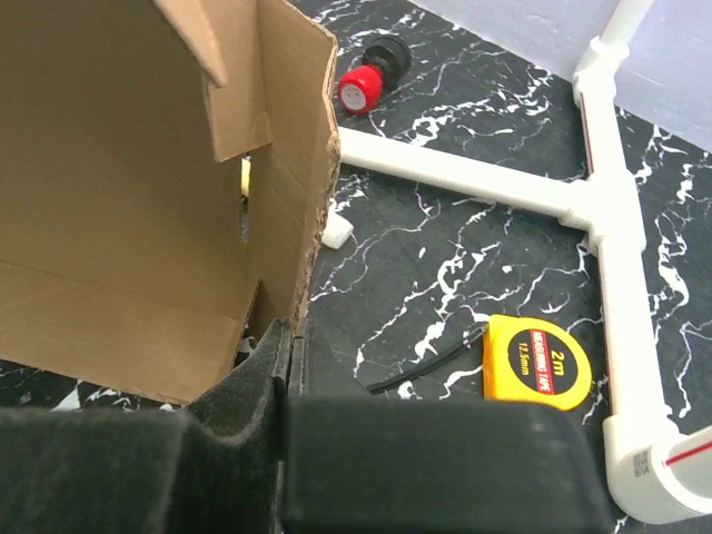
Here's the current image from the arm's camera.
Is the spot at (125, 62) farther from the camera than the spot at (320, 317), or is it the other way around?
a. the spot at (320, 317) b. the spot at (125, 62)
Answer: a
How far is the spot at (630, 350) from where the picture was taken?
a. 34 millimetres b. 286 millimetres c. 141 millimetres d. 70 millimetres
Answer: b
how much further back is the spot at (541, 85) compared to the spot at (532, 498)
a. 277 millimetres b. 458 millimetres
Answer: b
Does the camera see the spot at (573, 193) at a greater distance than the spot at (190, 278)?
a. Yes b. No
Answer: a
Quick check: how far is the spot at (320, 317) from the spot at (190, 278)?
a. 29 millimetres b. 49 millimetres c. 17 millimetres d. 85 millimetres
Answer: d
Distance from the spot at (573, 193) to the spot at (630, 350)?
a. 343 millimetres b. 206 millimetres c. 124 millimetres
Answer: c
